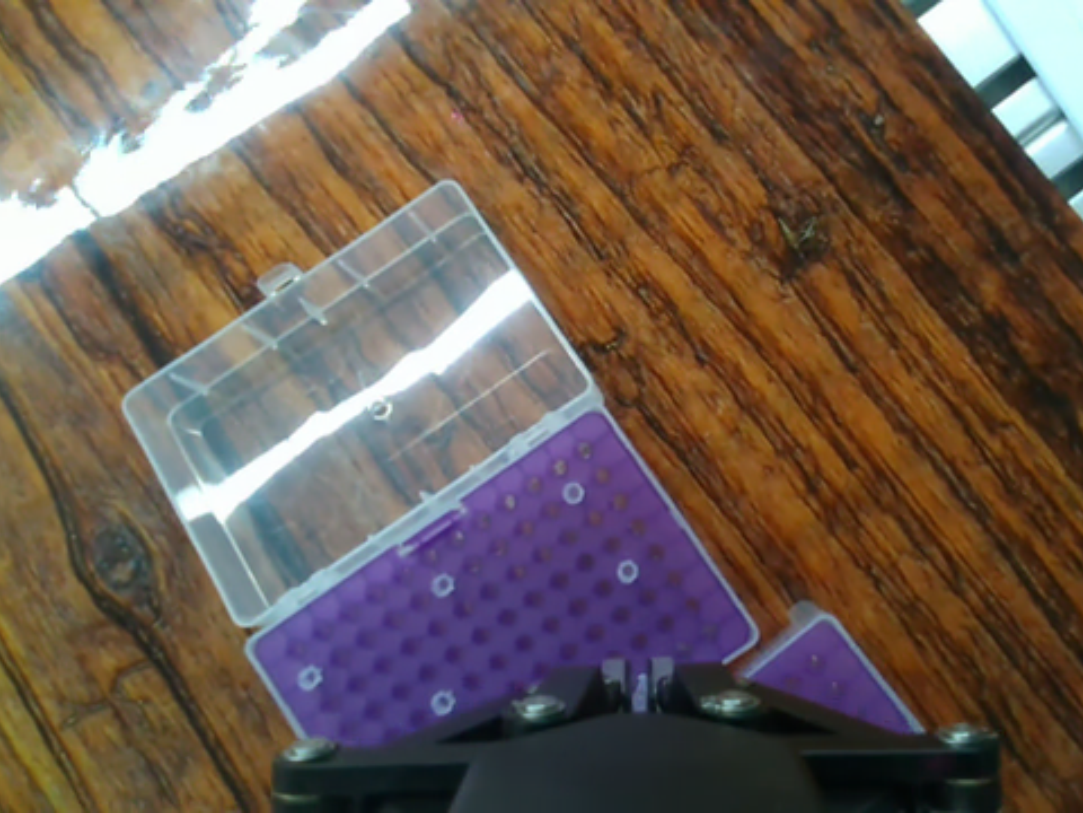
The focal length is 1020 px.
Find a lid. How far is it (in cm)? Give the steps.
Pixel: (312, 427)
Endpoints: (172, 502), (530, 291)
Size in pixels = sqrt((530 - 172)^2 + (502 - 291)^2) = 416 px
Physical size ≈ 13.1 cm
Depth = focal length * physical size / size in pixels = 1020 * 13.1 / 416 = 32.1 cm
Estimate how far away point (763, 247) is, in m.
0.341
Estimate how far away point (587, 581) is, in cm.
28.8
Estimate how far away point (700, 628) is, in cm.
28.7
